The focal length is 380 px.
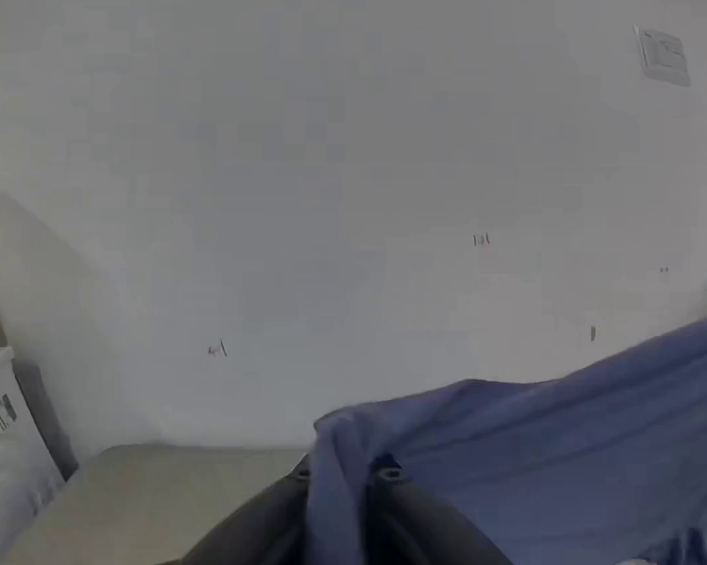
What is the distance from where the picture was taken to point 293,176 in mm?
772

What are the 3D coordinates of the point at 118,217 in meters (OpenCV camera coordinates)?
(-0.553, -0.158, 0.774)

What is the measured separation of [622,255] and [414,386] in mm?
650

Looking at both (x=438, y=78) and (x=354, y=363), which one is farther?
(x=354, y=363)

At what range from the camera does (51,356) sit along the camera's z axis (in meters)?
0.85

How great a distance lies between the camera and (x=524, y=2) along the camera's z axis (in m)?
0.68

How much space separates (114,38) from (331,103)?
1.890 feet

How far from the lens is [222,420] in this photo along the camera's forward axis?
0.90 metres

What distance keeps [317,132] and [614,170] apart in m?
0.73

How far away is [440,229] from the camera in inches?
31.81

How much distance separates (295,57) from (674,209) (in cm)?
106.5

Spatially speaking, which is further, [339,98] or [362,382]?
[362,382]

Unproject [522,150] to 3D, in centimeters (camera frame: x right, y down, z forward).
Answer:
(38.0, -30.0, 77.0)

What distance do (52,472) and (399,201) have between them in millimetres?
1200

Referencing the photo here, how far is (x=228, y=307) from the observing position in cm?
83.1

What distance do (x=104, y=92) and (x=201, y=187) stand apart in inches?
14.40

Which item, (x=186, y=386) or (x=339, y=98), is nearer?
(x=339, y=98)

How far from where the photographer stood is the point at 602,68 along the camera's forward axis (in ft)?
2.35

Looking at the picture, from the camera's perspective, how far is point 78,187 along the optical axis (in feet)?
2.47

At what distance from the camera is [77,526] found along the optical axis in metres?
0.55

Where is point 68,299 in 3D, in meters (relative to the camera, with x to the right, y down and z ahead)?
(-0.748, 0.040, 0.813)
